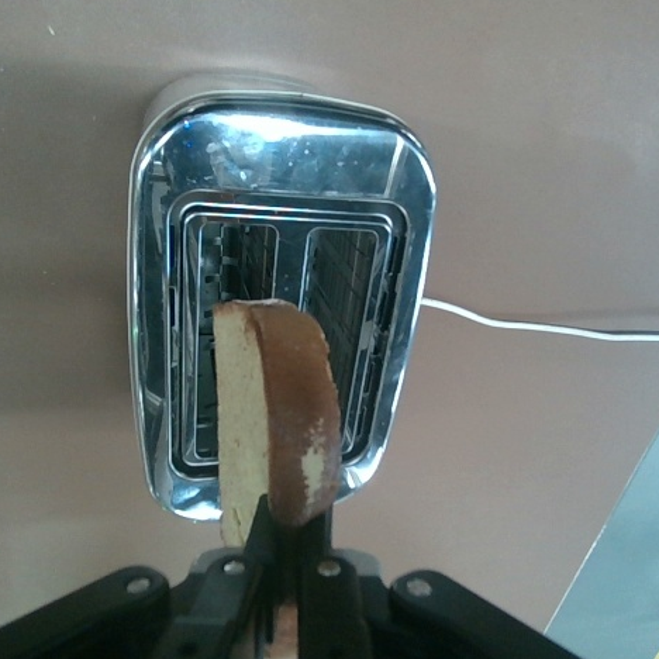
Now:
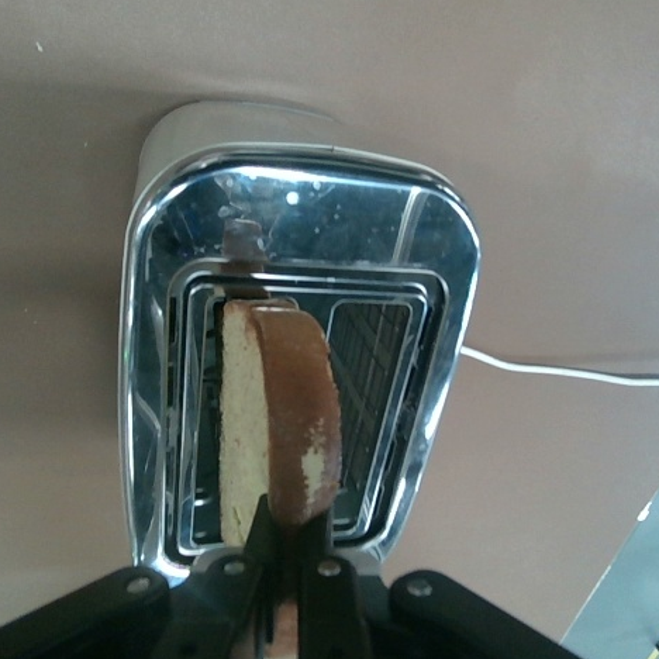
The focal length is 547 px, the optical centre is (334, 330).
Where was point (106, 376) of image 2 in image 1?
[118, 334]
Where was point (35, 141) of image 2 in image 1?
[50, 116]
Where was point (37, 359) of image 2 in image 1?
[55, 318]
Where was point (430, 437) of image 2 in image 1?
[403, 358]
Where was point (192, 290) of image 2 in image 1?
[186, 219]
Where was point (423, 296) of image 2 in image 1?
[387, 225]
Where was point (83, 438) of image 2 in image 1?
[99, 393]
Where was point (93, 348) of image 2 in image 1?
[106, 307]
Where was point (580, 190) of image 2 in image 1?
[550, 152]
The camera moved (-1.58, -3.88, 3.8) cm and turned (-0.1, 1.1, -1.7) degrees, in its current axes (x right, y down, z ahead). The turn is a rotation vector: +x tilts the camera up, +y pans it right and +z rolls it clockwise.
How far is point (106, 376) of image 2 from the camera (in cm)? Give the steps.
In image 1: (118, 334)
Lens distortion: small
Without the rotation = (118, 334) rotated by (0.1, -1.1, 1.7) degrees = (106, 326)
Disparity in y = 326 - 376 = -50 px
Pixels from centre = 326 - 330 = -4 px
Depth = (focal length × move down - pixels from centre × move ahead) / disparity = (547 × (-3.88) - (-4) × 3.8) / (-50) = (-2122.36 - (-15.2)) / (-50) = -2107.16 / (-50) = 42.1 cm
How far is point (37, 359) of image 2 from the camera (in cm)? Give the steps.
In image 1: (55, 318)
Lens distortion: small
Without the rotation = (55, 318) rotated by (0.1, -1.1, 1.7) degrees = (42, 308)
Disparity in y = 308 - 359 = -51 px
Pixels from centre = 308 - 330 = -22 px
Depth = (focal length × move down - pixels from centre × move ahead) / disparity = (547 × (-3.88) - (-22) × 3.8) / (-51) = (-2122.36 - (-83.6)) / (-51) = -2038.76 / (-51) = 40.0 cm
